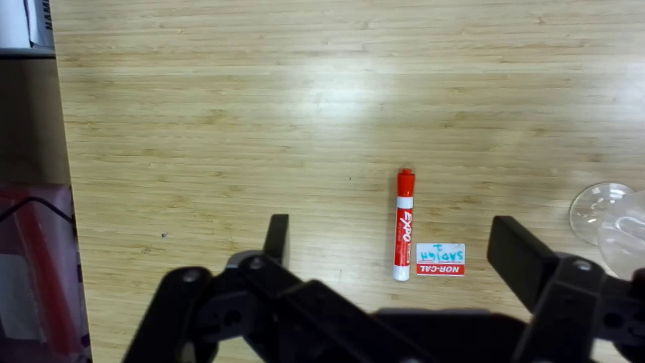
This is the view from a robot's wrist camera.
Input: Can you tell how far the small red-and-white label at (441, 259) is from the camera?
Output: 40.7 centimeters
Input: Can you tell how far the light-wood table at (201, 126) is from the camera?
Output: 42.4 centimeters
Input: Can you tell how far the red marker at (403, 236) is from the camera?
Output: 38.9 centimeters
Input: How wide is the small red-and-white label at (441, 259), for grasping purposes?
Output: 5.2 centimeters
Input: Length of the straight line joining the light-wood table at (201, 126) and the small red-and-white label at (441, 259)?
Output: 30.9 centimeters
